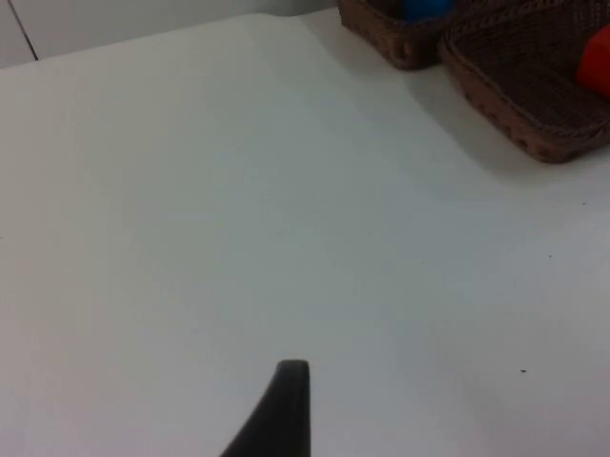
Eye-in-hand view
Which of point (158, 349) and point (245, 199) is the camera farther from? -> I think point (245, 199).
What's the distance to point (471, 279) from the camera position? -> That's 476 millimetres.
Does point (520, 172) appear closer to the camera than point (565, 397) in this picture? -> no
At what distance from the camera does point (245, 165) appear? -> I'd estimate 575 millimetres.
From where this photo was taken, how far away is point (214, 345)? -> About 449 millimetres.
